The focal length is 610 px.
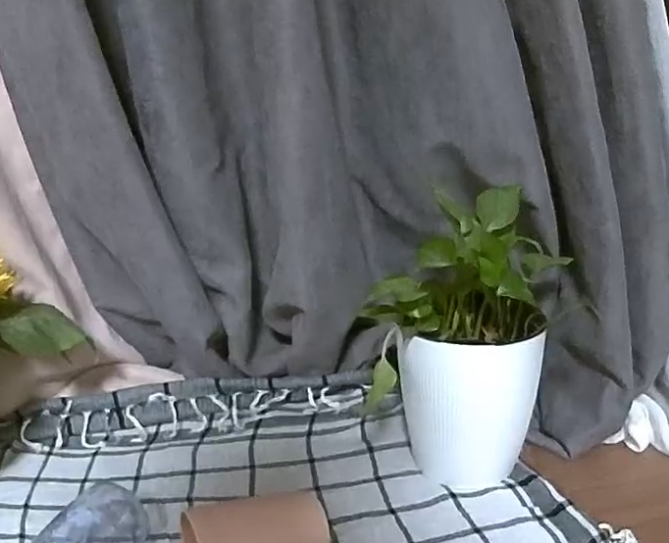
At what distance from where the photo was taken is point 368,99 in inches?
25.62

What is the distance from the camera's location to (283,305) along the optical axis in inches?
25.62

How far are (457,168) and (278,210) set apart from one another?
18.9 centimetres

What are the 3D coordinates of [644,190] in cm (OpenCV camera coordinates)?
(29.9, -9.2, 53.0)

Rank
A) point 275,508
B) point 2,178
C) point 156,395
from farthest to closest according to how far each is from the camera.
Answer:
point 156,395
point 2,178
point 275,508

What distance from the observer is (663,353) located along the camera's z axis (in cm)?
57.4

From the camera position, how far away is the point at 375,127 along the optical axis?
0.66 metres

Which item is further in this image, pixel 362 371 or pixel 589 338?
pixel 362 371

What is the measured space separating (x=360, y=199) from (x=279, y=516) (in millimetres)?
392

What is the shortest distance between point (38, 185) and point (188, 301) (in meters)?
0.24

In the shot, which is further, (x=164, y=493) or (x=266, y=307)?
(x=266, y=307)

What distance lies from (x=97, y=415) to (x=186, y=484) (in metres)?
0.17

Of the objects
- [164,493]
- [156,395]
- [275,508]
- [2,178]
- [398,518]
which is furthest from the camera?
[156,395]

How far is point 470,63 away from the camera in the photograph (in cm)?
56.3

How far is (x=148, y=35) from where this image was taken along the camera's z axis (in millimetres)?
554

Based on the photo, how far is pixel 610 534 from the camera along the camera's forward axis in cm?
45.6

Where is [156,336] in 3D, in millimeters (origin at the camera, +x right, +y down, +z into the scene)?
(-217, 76, 712)

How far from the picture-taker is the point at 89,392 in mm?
687

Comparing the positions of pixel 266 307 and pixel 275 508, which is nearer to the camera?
pixel 275 508

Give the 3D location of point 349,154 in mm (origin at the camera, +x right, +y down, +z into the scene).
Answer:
(19, -134, 682)

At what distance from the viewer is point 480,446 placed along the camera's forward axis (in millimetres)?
534

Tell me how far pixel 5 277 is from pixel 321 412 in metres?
0.39

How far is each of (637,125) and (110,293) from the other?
2.006 ft
